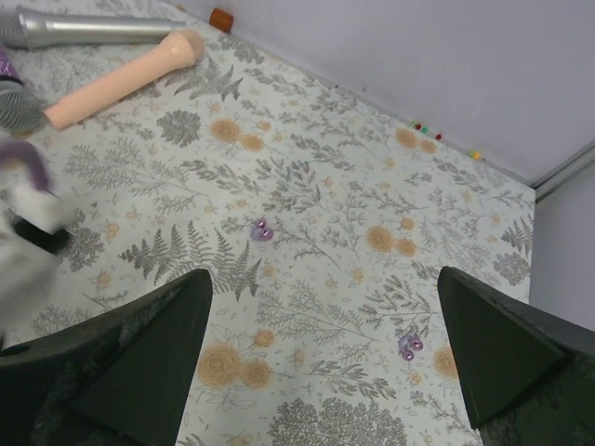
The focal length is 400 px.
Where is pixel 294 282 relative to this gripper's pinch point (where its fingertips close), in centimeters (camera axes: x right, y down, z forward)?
(-1.3, 5.2, 34.3)

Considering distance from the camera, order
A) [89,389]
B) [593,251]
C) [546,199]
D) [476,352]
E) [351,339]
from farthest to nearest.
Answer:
[546,199] > [593,251] > [351,339] > [476,352] > [89,389]

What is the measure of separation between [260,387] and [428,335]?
22.0cm

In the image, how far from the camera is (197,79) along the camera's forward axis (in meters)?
0.60

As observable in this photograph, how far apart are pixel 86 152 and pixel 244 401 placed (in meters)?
0.35

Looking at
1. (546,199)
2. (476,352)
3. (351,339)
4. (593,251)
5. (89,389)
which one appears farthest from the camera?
(546,199)

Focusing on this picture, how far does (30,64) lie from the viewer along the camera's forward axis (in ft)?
1.79

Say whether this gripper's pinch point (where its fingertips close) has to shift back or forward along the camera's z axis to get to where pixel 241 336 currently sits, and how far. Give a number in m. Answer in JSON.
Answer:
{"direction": "forward", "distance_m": 0.298}

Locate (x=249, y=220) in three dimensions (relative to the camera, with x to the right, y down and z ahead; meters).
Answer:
(-0.060, -0.003, 0.515)

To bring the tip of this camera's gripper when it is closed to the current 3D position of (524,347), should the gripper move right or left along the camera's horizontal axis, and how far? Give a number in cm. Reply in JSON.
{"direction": "right", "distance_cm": 3.8}

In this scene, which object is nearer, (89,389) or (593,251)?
(89,389)

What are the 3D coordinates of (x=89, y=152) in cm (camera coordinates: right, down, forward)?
(-25.2, -8.5, 50.6)

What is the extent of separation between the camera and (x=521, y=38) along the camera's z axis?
51.7cm

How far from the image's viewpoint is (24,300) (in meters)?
0.18

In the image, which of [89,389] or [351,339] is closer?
[89,389]

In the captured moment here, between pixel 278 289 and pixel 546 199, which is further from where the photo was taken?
pixel 546 199

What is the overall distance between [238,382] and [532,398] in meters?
0.39

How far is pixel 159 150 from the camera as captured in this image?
0.53m

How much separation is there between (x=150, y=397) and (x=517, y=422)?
8.7 centimetres

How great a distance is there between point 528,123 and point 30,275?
67.0cm

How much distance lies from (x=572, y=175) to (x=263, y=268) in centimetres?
52.9

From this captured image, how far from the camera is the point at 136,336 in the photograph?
9.4cm

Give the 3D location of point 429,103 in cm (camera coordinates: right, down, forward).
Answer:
(21.7, -19.7, 65.0)

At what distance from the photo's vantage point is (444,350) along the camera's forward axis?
19.51 inches

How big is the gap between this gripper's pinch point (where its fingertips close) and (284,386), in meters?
0.33

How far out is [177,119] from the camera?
560mm

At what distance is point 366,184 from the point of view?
590 mm
